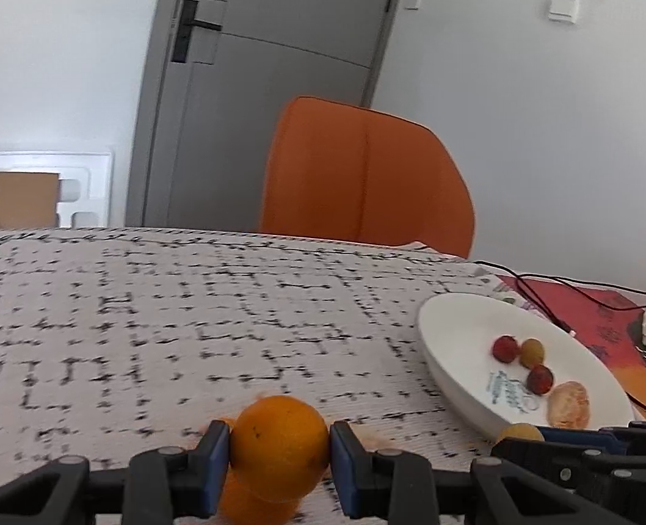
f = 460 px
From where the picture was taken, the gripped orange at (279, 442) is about 131 mm away.
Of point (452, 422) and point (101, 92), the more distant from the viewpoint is point (101, 92).
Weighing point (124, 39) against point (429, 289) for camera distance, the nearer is point (429, 289).
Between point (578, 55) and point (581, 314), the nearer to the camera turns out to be point (581, 314).
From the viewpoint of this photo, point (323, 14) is 1559 mm away.
